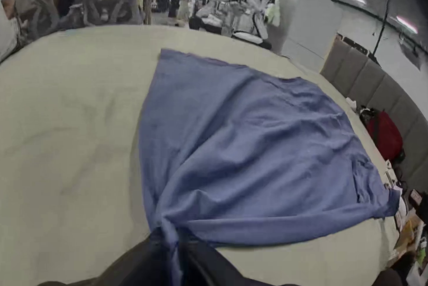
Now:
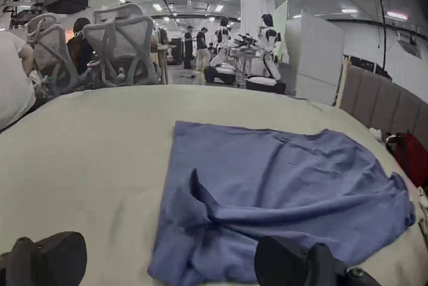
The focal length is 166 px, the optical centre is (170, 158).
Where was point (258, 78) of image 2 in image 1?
[245, 34]
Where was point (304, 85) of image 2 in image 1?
[291, 50]
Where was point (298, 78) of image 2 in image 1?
[286, 42]
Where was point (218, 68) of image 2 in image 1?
[204, 18]
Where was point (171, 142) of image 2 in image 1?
[156, 63]
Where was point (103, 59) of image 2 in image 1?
[87, 1]
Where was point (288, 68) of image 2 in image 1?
[278, 31]
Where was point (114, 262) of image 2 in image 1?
[109, 137]
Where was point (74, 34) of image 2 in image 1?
out of view
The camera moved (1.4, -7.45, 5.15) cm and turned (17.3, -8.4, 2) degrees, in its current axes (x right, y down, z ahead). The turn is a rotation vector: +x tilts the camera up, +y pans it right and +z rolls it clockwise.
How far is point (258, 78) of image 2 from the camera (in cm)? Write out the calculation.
Same point in image 1: (245, 34)
Lens distortion: too large to triangulate
Depth by eye ≈ 241.9 cm
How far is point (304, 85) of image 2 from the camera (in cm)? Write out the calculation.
Same point in image 1: (291, 50)
Lens distortion: too large to triangulate
Depth by eye ≈ 218.2 cm
